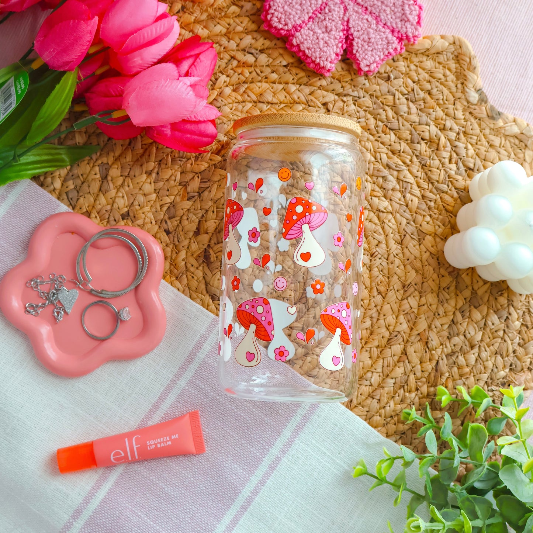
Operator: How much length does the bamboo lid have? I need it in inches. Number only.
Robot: 2.4
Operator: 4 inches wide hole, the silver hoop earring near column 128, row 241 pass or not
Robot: Yes.
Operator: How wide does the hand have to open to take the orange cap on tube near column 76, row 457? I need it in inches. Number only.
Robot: 0.5
